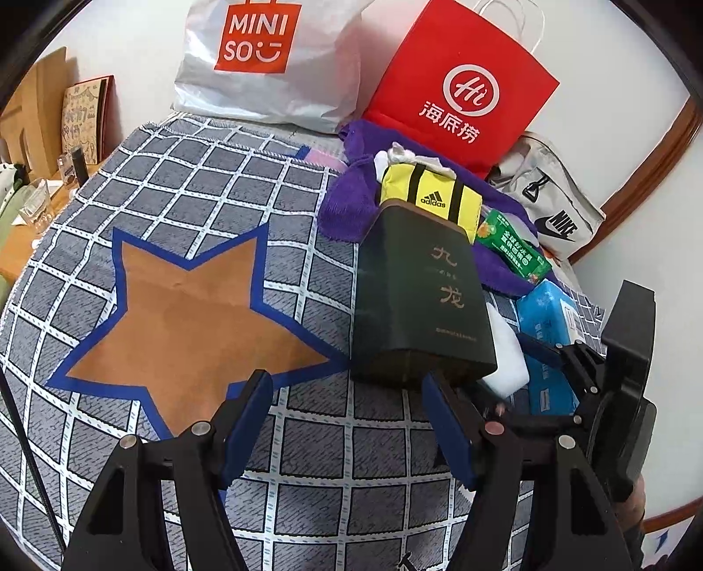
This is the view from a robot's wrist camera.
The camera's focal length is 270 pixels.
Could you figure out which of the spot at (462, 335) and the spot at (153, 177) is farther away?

the spot at (153, 177)

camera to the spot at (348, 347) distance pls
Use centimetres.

roughly 18.1 centimeters

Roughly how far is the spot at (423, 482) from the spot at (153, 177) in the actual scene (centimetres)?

roughly 33.5 centimeters

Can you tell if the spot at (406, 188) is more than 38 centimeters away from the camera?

no

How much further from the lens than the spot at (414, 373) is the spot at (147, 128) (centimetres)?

roughly 4.0 centimeters

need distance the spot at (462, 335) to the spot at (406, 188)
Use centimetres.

roughly 17.8 centimeters

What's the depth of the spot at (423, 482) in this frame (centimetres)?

roughly 15.1 centimeters

